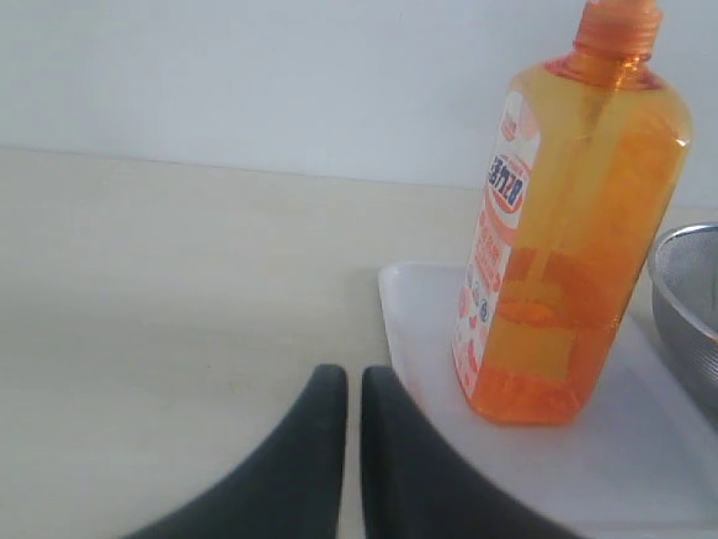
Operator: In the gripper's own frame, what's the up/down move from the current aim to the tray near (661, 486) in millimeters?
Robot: down: 161 mm
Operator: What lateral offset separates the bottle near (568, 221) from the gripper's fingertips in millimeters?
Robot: right: 96 mm
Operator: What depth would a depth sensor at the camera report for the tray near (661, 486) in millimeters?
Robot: 340 mm
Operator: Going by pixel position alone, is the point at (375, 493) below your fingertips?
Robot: yes
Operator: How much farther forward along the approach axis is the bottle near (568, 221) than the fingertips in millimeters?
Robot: 179 mm
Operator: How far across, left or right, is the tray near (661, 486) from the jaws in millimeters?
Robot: right: 164 mm
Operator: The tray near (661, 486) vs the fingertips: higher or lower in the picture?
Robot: lower
